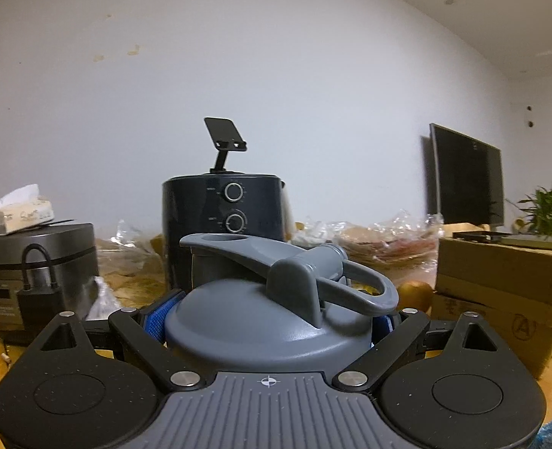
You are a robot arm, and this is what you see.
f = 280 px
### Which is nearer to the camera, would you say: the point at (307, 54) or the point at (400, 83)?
the point at (307, 54)

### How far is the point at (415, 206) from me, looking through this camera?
approx. 4.4ft

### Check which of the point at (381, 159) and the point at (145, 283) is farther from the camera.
the point at (381, 159)

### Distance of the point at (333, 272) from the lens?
approx. 0.4ft

